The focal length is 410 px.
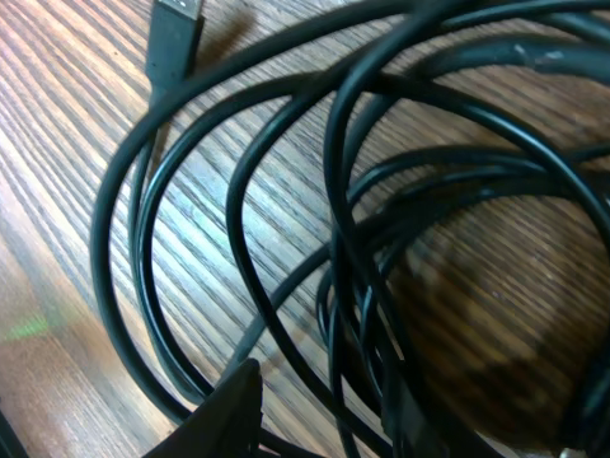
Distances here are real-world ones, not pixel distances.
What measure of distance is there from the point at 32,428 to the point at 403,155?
0.798 ft

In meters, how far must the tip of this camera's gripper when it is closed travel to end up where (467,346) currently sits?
0.04

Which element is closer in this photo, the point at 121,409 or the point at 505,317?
the point at 505,317

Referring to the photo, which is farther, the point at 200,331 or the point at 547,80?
the point at 200,331

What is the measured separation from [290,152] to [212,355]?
7.7cm

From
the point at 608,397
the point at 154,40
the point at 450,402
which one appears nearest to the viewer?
the point at 608,397

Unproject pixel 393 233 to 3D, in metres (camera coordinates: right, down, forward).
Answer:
(0.022, 0.001, 0.100)

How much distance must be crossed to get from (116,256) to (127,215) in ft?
0.06

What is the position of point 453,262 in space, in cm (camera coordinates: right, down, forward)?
(3.6, 0.8, 9.9)

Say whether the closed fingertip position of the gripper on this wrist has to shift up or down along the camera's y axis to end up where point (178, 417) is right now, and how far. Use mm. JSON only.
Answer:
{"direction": "down", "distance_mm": 34}

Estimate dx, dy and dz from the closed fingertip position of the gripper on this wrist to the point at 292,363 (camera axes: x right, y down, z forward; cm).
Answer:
(-0.8, 0.5, 2.6)

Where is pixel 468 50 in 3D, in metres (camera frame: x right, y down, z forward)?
(0.037, -0.040, 0.090)

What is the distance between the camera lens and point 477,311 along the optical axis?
0.319 ft

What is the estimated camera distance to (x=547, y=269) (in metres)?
0.09

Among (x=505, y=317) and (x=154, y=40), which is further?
(x=154, y=40)

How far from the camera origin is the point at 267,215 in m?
0.13

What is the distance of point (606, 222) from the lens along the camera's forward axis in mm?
74

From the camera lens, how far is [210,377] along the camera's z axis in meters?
0.15

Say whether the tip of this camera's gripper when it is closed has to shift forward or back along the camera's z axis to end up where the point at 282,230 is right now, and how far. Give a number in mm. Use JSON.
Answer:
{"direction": "forward", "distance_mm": 31}

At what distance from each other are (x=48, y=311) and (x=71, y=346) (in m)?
0.02

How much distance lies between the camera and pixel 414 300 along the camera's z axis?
105 millimetres

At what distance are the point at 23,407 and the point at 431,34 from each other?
0.27 metres

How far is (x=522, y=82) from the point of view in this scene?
0.287 feet

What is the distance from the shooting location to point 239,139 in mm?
131

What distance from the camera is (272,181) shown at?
126 mm

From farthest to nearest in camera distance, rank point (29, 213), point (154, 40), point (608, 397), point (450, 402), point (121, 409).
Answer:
point (29, 213)
point (121, 409)
point (154, 40)
point (450, 402)
point (608, 397)

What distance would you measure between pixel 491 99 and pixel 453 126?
0.033ft
